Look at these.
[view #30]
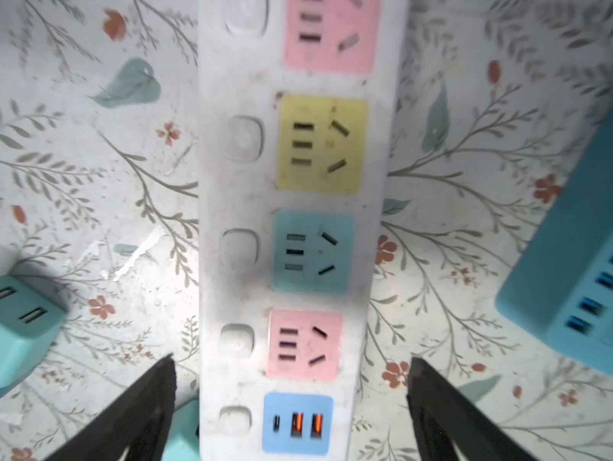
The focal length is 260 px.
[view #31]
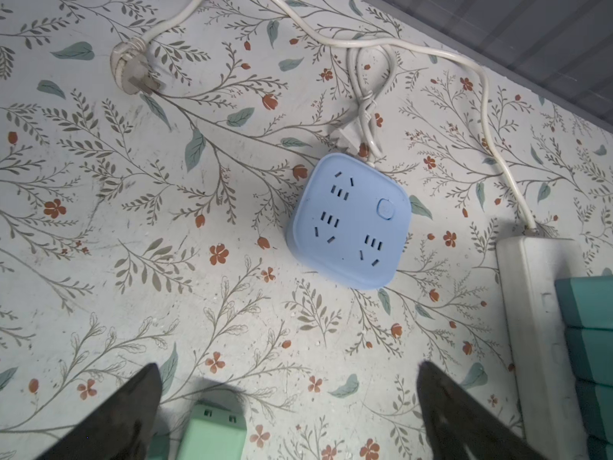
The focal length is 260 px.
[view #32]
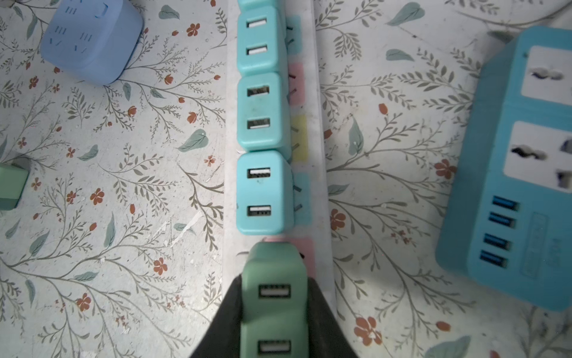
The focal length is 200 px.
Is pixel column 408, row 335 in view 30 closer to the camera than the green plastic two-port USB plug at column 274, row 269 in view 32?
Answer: no
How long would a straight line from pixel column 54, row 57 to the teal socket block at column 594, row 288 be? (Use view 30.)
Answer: about 26.8 centimetres
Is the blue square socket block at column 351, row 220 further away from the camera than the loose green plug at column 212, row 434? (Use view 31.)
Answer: yes
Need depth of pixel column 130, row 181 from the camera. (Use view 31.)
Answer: about 20.6 centimetres
